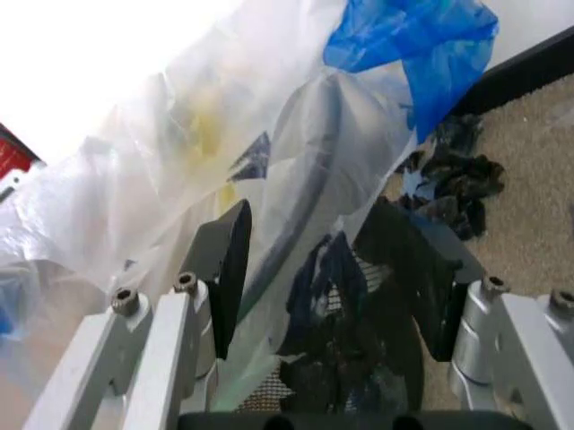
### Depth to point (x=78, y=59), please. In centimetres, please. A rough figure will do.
52

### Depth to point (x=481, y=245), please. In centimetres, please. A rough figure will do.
35

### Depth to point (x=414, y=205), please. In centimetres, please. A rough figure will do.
42

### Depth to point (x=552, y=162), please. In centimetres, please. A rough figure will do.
35

